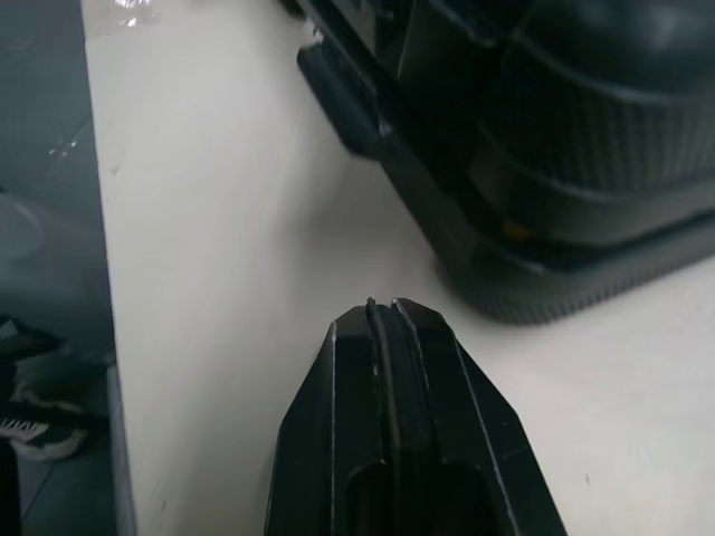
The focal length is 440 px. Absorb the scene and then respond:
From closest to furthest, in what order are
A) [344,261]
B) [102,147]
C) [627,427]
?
[627,427]
[344,261]
[102,147]

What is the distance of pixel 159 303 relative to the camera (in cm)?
11.2

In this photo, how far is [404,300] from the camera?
0.089 meters

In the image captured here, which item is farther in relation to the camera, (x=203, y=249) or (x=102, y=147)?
(x=102, y=147)

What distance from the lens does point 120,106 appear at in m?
0.163

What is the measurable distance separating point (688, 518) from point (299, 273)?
9.3 cm

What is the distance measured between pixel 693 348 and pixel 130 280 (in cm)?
13.7

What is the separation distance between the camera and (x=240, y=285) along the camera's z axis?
0.113 metres

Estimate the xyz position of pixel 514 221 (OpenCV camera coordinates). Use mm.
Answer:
(26, -7, 71)

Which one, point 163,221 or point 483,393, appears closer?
point 483,393

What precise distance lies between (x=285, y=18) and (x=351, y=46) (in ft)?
0.370

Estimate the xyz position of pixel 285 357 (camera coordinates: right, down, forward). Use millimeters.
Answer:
(-16, 21, 101)

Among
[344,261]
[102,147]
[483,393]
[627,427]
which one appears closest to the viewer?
[483,393]

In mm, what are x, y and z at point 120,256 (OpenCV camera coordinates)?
(-66, -3, 123)

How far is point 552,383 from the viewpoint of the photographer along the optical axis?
9.2 cm

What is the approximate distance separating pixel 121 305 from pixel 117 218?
32mm

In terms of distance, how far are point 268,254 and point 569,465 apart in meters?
0.084

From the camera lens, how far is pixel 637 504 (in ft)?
0.260

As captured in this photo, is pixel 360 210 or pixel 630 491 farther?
pixel 360 210

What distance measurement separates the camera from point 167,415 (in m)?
0.096

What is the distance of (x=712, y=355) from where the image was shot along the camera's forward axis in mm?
94

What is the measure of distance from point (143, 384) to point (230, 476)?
3.0 centimetres

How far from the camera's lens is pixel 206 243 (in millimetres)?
122
